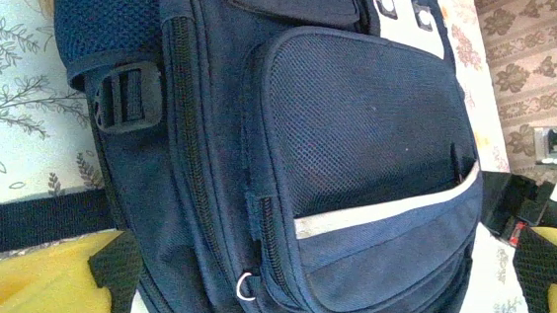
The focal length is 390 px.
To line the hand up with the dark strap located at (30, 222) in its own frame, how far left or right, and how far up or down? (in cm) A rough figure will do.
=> left: 16 centimeters; down: 7 centimeters
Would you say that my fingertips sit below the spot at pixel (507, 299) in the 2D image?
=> no
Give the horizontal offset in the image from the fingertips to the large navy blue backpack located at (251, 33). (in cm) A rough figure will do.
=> left: 4 centimeters
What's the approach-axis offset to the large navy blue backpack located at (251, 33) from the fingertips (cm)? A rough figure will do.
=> 13 centimeters
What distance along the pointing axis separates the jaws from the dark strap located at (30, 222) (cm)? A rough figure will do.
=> 9 centimeters
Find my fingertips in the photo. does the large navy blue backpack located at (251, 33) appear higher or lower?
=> higher
